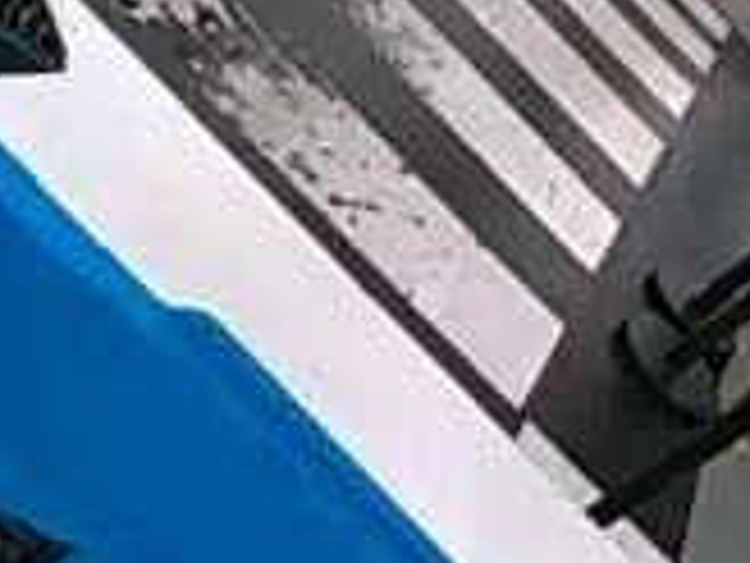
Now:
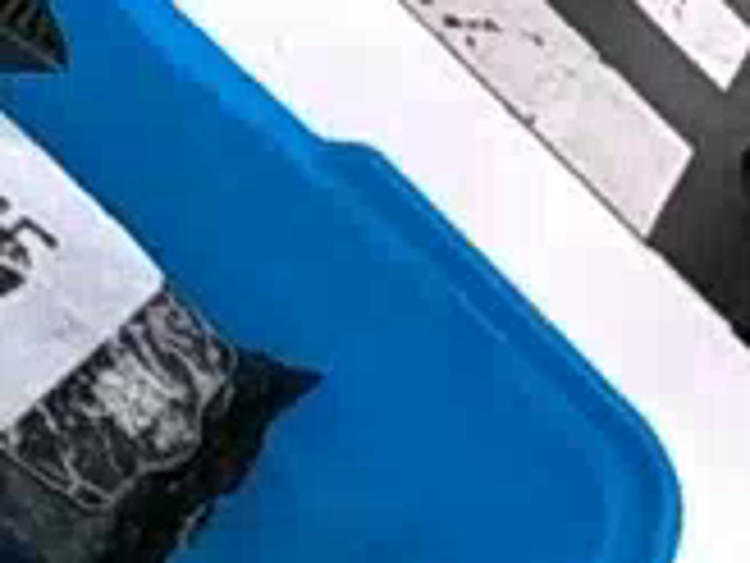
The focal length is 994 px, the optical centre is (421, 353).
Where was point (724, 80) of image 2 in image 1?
[592, 262]
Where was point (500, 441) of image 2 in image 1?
out of view
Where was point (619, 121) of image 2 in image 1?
[494, 297]
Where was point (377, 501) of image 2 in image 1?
out of view
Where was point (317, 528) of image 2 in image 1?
out of view
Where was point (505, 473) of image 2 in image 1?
out of view
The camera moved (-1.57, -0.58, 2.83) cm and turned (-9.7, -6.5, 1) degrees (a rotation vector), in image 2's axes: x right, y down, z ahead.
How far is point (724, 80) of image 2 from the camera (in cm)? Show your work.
Match in image 1: (592, 262)
Lens distortion: small
Corrected for the turn = (592, 262) rotated by (9.7, 6.5, -1) degrees = (715, 79)
Shift in x = 715 − 724 = -9 px, too small to triangulate
Estimated depth ≈ 240.2 cm
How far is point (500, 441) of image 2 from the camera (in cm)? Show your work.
Match in image 1: out of view, so can't triangulate
Estimated depth ≈ 24.5 cm
